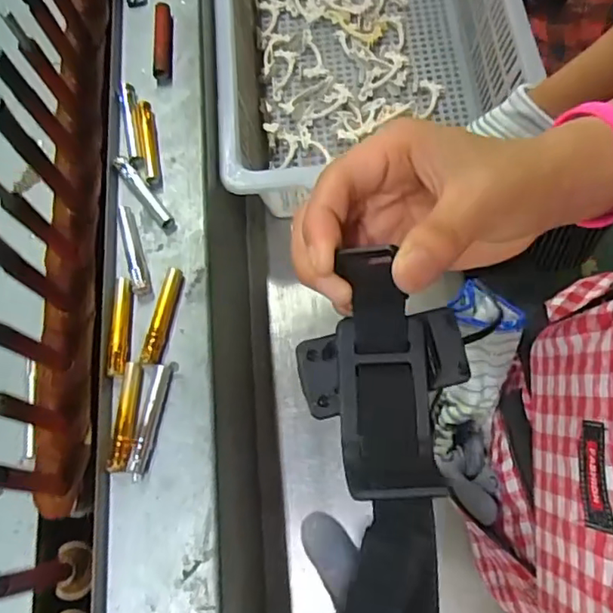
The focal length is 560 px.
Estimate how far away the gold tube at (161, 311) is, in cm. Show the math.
Edges: (178, 268), (148, 365)
Physical size ≈ 8.9 cm
Size in the image = √((178 - 148)² + (365 - 268)²) = 102 px
Distance = focal length × physical size / size in the image = 560 × 8.9 / 102 = 48.9 cm
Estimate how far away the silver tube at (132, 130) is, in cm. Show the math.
Edges: (128, 83), (136, 167)
Physical size ≈ 8.5 cm
Size in the image = √((136 - 128)² + (167 - 83)²) = 84 px
Distance = focal length × physical size / size in the image = 560 × 8.5 / 84 = 56.7 cm
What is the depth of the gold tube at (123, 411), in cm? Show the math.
Edges: (134, 361), (118, 473)
Physical size ≈ 9.4 cm
Size in the image = √((134 - 118)² + (473 - 361)²) = 113 px
Distance = focal length × physical size / size in the image = 560 × 9.4 / 113 = 46.6 cm
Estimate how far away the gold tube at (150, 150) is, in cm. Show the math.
Edges: (144, 100), (155, 189)
Physical size ≈ 8.9 cm
Size in the image = √((155 - 144)² + (189 - 100)²) = 90 px
Distance = focal length × physical size / size in the image = 560 × 8.9 / 90 = 55.4 cm
